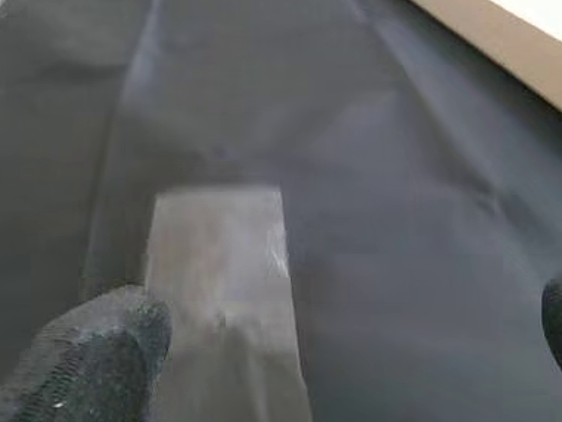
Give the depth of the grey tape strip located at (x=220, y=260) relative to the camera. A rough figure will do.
24 centimeters.
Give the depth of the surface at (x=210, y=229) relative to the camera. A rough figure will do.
26 centimeters.
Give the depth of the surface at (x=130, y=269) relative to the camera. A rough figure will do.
25 centimeters.
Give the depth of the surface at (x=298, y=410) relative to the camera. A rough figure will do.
18 centimeters.
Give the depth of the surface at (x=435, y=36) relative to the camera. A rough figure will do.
37 centimeters.
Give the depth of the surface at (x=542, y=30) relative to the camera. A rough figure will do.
29 centimeters.
